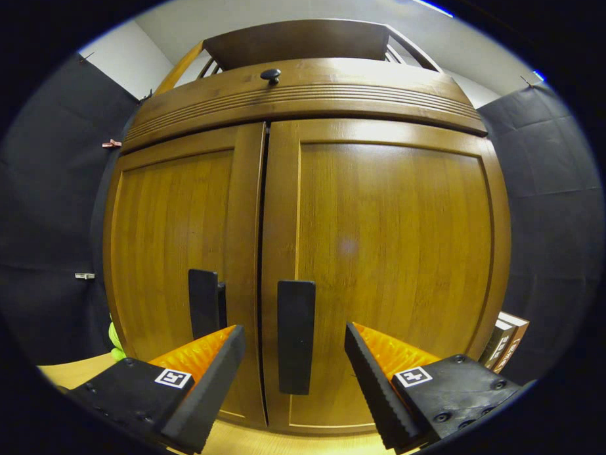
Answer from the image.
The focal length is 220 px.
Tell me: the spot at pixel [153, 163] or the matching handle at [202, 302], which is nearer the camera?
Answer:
The nearer one is the matching handle at [202, 302].
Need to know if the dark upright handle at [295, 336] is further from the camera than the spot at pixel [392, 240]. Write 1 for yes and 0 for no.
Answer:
0
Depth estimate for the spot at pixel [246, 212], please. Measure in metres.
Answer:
Looks like 0.202 metres.
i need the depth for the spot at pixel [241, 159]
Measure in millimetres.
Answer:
208 millimetres.
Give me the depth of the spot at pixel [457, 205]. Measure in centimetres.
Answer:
I'd estimate 17.2 centimetres.
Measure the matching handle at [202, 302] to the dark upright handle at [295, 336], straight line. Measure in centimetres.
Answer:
I get 9.0 centimetres.
